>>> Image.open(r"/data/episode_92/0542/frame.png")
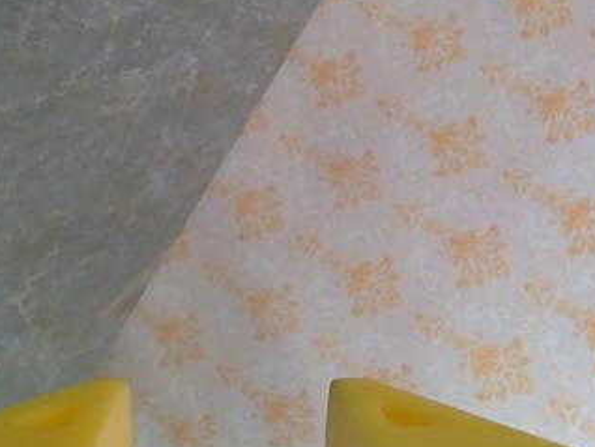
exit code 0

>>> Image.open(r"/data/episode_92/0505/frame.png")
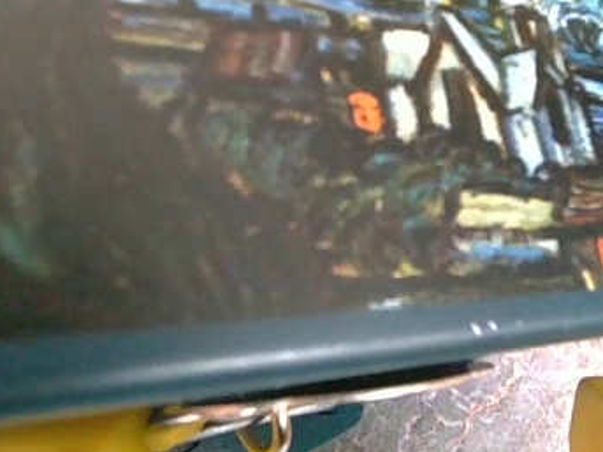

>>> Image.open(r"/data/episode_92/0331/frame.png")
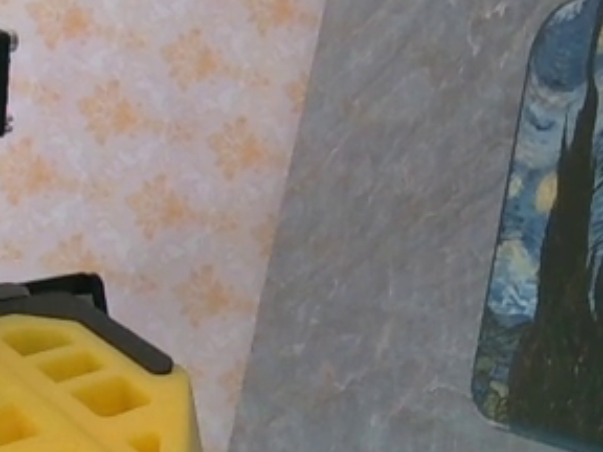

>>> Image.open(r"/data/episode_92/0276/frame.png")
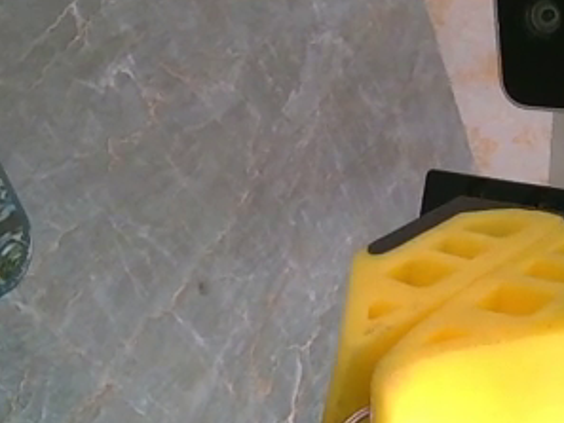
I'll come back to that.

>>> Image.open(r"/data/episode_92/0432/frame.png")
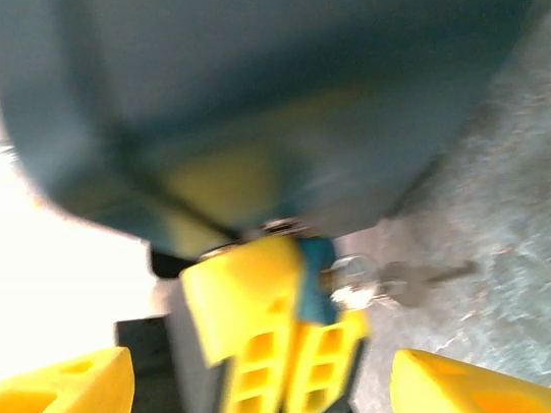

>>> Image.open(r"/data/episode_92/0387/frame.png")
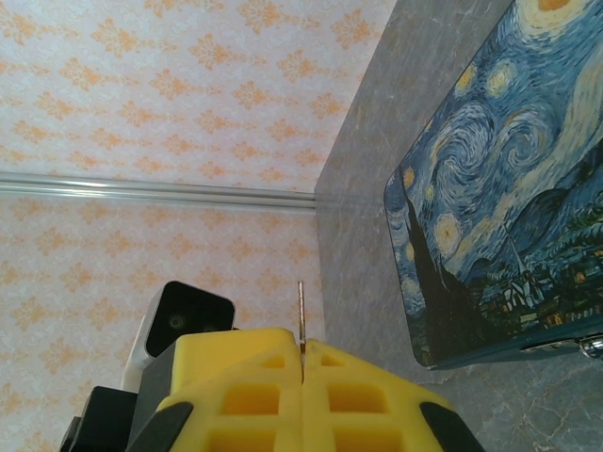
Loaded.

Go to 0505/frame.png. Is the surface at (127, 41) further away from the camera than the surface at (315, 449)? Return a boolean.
False
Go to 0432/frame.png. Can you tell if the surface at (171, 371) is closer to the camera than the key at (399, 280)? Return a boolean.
True
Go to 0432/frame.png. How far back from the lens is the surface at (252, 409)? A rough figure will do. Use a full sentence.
Seen from the camera, the surface at (252, 409) lies at a depth of 0.12m.
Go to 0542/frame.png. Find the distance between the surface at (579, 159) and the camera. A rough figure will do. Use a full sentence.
The distance from the camera to the surface at (579, 159) is 0.64m.
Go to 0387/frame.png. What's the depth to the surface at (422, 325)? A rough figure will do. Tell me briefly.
The depth of the surface at (422, 325) is 0.21m.
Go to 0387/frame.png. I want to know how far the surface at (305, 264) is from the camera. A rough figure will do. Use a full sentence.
As far as I can tell, the surface at (305, 264) is 0.80m from the camera.
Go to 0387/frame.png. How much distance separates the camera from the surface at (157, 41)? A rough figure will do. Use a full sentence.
The z-distance from the camera to the surface at (157, 41) is 0.50m.
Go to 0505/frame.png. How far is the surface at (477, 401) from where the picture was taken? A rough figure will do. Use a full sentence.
The z-distance from the camera to the surface at (477, 401) is 0.13m.
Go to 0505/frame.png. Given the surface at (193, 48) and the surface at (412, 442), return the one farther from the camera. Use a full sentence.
Comparing the surface at (412, 442) and the surface at (193, 48), the more distant object is the surface at (412, 442).
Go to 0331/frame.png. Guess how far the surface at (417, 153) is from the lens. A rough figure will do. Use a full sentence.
The camera sees the surface at (417, 153) at a depth of 0.49m.
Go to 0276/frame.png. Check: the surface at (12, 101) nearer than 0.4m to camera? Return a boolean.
True
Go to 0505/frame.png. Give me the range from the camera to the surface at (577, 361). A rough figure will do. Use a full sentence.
The distance from the camera to the surface at (577, 361) comes out to 0.14m.
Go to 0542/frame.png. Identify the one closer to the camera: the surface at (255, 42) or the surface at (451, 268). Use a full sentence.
Between the surface at (255, 42) and the surface at (451, 268), the one more in the foreground is the surface at (255, 42).
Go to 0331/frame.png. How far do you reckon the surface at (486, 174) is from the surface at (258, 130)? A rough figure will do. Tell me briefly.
Straight-line distance, the surface at (486, 174) to the surface at (258, 130): 0.39m.
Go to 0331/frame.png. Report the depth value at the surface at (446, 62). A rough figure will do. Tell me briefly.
Measured from the camera, the surface at (446, 62) is 0.49m away.
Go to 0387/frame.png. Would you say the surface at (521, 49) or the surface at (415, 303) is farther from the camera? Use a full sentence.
Between the surface at (521, 49) and the surface at (415, 303), the greater distance from the camera belongs to the surface at (415, 303).
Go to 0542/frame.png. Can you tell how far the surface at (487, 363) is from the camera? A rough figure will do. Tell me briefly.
The camera is separated from the surface at (487, 363) by 0.65m.
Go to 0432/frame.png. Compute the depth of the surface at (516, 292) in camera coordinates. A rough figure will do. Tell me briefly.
The surface at (516, 292) is at a depth of 0.13m.
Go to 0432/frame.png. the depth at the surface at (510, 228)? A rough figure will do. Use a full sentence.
The camera sees the surface at (510, 228) at a depth of 0.12m.
